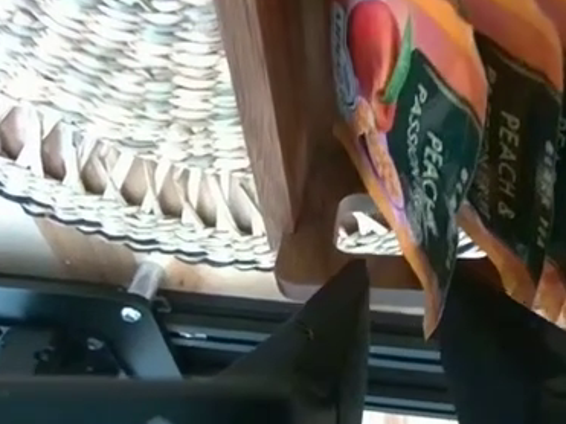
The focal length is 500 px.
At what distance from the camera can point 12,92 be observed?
0.619 feet

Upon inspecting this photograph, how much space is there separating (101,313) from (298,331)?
0.670ft

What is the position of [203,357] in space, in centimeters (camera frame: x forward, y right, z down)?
(28.3, -4.2, 7.9)

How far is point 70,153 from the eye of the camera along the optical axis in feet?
0.672

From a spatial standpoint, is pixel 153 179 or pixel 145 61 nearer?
pixel 145 61

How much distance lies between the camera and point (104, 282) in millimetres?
277

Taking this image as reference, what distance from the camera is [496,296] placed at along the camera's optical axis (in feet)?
0.264

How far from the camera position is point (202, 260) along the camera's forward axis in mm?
240

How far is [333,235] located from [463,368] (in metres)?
0.056

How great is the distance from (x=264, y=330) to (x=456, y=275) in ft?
0.573

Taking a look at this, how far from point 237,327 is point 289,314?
2.6 centimetres

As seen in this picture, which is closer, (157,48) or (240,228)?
(157,48)

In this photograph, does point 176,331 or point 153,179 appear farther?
point 176,331

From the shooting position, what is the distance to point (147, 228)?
229 mm

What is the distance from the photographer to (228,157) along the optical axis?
18.9 cm

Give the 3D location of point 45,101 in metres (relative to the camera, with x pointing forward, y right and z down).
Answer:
(0.189, -0.084, -0.040)

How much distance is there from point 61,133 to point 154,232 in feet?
0.186

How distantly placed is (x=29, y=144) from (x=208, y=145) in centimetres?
7.3

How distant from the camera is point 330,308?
8.0cm

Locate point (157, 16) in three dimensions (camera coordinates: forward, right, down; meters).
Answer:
(0.154, -0.037, -0.059)

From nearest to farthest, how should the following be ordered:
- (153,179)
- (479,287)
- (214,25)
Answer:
1. (479,287)
2. (214,25)
3. (153,179)

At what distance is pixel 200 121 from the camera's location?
0.180 meters

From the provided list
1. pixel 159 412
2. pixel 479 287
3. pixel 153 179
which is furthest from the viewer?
pixel 153 179
